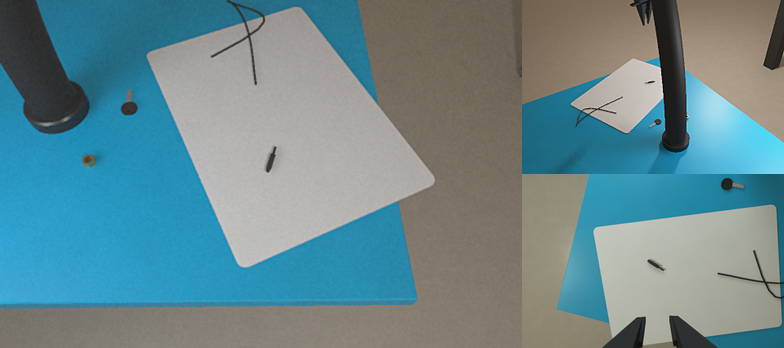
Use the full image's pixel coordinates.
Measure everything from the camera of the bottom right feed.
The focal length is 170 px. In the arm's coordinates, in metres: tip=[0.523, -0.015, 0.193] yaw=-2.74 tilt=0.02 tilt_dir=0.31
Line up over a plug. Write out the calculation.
Plug: at (654, 264)
Going straight down, the gripper lands at: (658, 265)
Gap right in the picture ≈ -0.009 m
Gap up in the picture ≈ 0.003 m
Picture right, in the arm's axes = (cos(yaw), sin(yaw)) = (cos(-2.74), sin(-2.74)) = (-0.920, -0.391)
Picture up, in the arm's axes = (-sin(yaw), cos(yaw)) = (0.391, -0.920)
Move = gap right × picture right + gap up × picture up = -0.009 × (-0.920, -0.391) + 0.003 × (0.391, -0.920) = (0.009, 0.001) m
New position = tip + move = (0.523, -0.015) + (0.009, 0.001) = (0.532, -0.014) m
Length of the move = √(0.009² + 0.001²) = 0.009 m
Lined up already (within 0.02 m)? 0.009 < 0.02, so yes
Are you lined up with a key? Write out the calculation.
Key: at (729, 184)
Going straight down, the gripper lands at: (658, 265)
Gap right in the picture ≈ 0.158 m
Gap up in the picture ≈ 0.173 m
Picture right, in the arm's axes = (cos(yaw), sin(yaw)) = (cos(-2.74), sin(-2.74)) = (-0.920, -0.391)
Picture up, in the arm's axes = (-sin(yaw), cos(yaw)) = (0.391, -0.920)
Move = gap right × picture right + gap up × picture up = 0.158 × (-0.920, -0.391) + 0.173 × (0.391, -0.920) = (-0.078, -0.221) m
New position = tip + move = (0.523, -0.015) + (-0.078, -0.221) = (0.445, -0.236) m
Length of the move = √((-0.078)² + (-0.221)²) = 0.234 m
Lined up (within 0.02 m)? 0.234 ≥ 0.02, so no
